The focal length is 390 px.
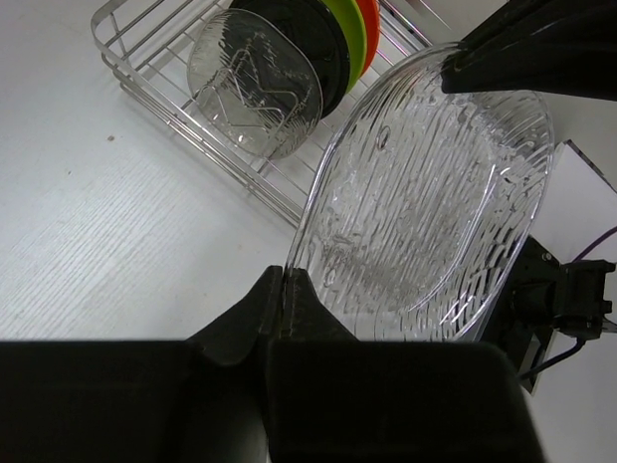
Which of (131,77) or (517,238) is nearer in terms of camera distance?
(517,238)

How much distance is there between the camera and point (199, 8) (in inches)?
18.74

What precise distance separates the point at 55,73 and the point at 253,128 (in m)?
0.215

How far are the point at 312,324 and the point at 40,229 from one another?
0.389 meters

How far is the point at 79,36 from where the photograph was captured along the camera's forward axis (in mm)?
420

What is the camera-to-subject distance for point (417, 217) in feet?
0.673

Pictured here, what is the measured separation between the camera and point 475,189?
0.222 m

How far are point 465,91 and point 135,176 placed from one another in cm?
36.3

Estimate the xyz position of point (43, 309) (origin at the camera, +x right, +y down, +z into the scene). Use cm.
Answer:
(-25.2, 7.4, 36.2)

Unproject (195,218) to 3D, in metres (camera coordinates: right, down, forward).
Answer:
(-0.125, -0.014, 0.430)

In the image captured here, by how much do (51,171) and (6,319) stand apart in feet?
0.481

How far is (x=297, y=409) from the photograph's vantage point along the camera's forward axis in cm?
3.0

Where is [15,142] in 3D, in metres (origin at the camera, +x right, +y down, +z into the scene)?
(-0.292, -0.088, 0.380)

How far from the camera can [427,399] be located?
0.031m

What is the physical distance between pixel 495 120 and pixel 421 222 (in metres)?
0.069

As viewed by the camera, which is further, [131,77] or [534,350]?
[534,350]

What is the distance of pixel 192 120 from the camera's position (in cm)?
43.3

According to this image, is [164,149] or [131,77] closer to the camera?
[131,77]

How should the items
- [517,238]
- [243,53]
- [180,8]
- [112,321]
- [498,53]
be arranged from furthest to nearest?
[180,8], [243,53], [112,321], [517,238], [498,53]

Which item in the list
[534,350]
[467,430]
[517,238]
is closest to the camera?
[467,430]

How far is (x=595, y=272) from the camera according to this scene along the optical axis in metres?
0.446

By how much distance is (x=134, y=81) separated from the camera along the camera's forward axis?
0.429 meters

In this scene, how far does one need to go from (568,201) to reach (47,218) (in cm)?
73.8
